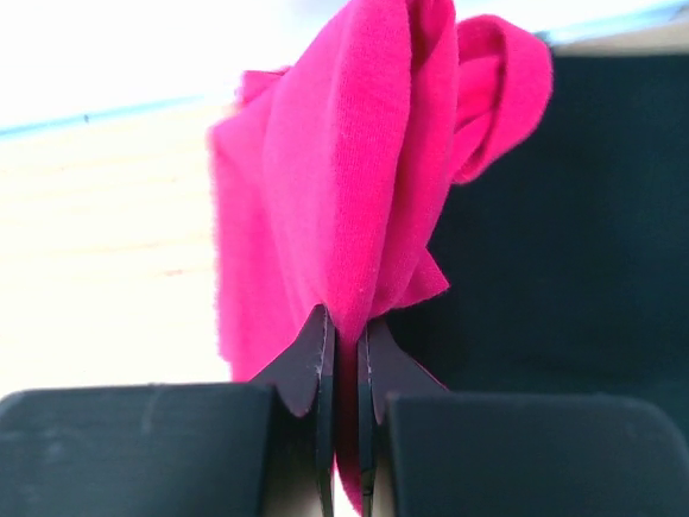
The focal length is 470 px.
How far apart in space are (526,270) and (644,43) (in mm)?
159

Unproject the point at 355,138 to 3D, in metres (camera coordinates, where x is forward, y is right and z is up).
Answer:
(0.127, 0.003, 0.033)

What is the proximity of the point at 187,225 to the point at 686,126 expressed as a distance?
313 mm

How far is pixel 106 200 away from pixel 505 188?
0.966ft

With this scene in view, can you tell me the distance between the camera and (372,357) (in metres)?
0.097

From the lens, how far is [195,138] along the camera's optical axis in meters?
0.342

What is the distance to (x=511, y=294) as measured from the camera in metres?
0.249

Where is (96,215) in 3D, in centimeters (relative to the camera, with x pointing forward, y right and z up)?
(36.6, -19.3, 3.3)

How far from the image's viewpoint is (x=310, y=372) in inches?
3.47

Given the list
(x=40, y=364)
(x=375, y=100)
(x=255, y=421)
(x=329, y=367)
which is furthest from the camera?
(x=40, y=364)

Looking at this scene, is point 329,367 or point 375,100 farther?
point 375,100

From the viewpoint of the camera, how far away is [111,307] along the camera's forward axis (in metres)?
0.367

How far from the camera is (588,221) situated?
0.235 meters

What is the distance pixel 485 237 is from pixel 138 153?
0.862ft

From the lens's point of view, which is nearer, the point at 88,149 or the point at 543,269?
the point at 543,269

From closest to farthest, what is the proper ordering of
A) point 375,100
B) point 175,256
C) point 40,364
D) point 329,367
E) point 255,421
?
1. point 255,421
2. point 329,367
3. point 375,100
4. point 175,256
5. point 40,364

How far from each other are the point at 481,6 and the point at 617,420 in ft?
0.999

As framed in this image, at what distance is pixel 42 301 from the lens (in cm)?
38.3

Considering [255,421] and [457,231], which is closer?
[255,421]

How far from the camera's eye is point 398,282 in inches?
5.39

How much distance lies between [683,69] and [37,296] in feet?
1.522

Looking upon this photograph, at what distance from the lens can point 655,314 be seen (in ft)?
0.731

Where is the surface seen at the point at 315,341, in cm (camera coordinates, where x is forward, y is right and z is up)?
(10.6, -0.7, -1.9)
